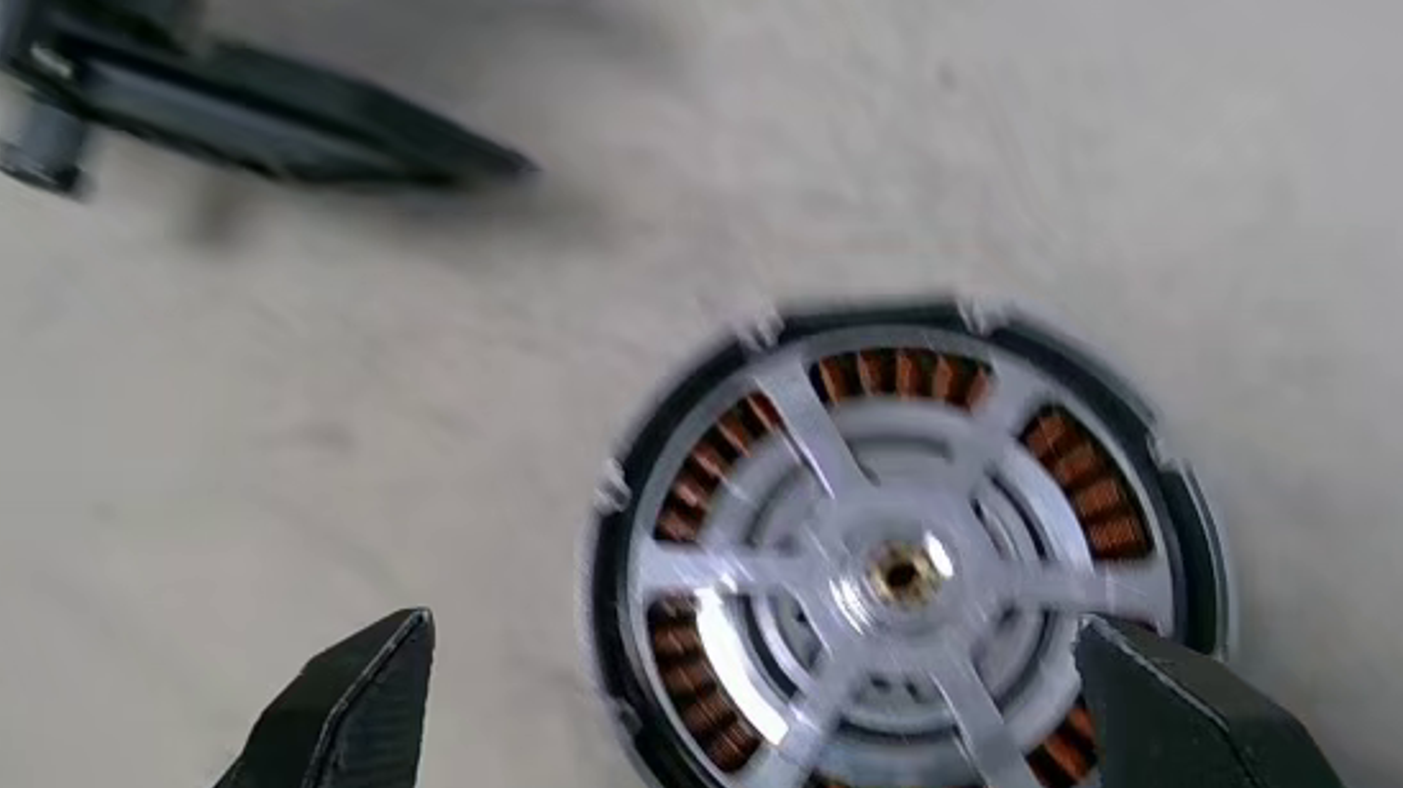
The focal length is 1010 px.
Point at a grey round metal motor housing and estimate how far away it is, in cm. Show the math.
Location: (864, 525)
Opposite edges: (588, 633), (1226, 577)
Size in pixels = √((1226 - 588)² + (633 - 577)²) = 640 px
Physical size ≈ 8.2 cm
Distance from the camera = focal length · physical size / size in pixels = 1010 · 8.2 / 640 = 12.9 cm
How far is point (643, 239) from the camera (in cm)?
18.2
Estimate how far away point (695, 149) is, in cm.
18.5
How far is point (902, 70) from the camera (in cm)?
18.4
